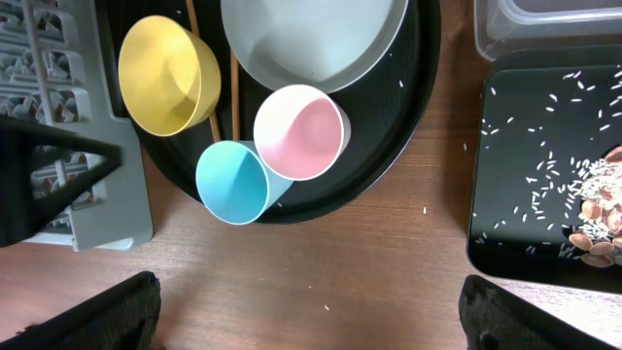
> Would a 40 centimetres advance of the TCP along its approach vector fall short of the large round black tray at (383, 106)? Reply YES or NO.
NO
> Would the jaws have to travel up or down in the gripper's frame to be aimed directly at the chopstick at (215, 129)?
Down
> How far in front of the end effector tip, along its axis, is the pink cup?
21.3 centimetres
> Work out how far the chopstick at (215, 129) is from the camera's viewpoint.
36.9 centimetres
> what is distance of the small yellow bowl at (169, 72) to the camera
37.6 centimetres
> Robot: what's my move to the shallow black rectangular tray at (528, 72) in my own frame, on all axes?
Right: 18.7 centimetres; up: 3.9 centimetres; forward: 21.0 centimetres
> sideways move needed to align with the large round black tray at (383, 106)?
Right: 7.2 centimetres
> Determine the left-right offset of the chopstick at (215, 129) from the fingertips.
Left: 11.1 centimetres
